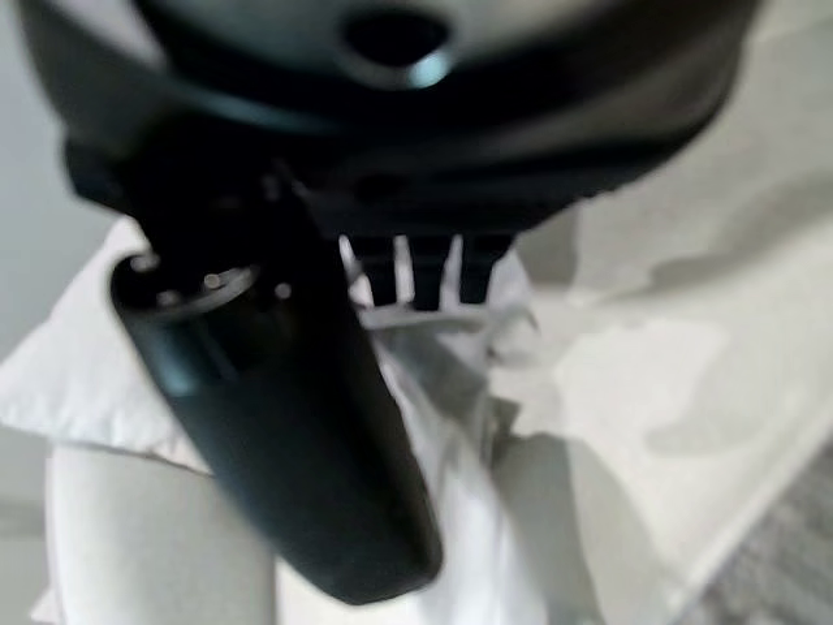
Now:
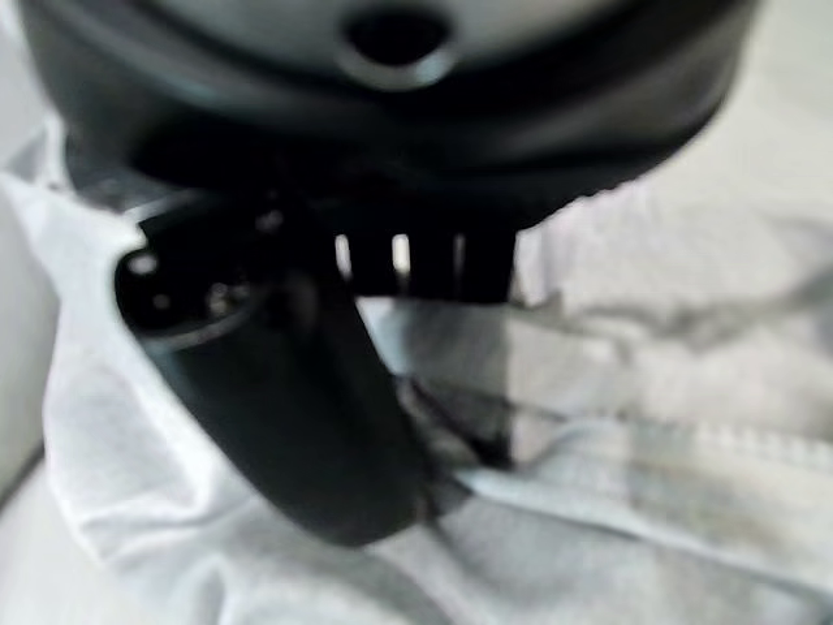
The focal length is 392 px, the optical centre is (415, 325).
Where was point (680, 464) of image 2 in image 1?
[623, 349]
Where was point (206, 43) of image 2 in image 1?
on the gripper
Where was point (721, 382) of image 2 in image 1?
[639, 322]
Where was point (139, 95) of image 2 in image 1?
on the gripper
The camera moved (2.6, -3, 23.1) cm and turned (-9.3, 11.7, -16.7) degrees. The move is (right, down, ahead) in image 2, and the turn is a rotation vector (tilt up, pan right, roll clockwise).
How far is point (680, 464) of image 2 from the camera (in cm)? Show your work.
Same point in image 1: (623, 349)
Lens distortion: small
Corrected for the turn = (623, 349) rotated by (9.3, -11.7, 16.7) degrees = (524, 329)
Disparity in x = 524 − 680 = -156 px
Pixels from centre = 524 − 415 = 109 px
Depth = (focal length × move right − pixels from centre × move ahead) ÷ disparity = (392 × 2.6 − 109 × 23.1) ÷ (-156) = (1019.2 − 2517.9) ÷ (-156) = -1498.7 ÷ (-156) = 9.6 cm
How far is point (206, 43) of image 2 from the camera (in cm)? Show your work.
Same point in image 1: it moves with the camera, so can't triangulate
Estimated depth ≈ 4.1 cm
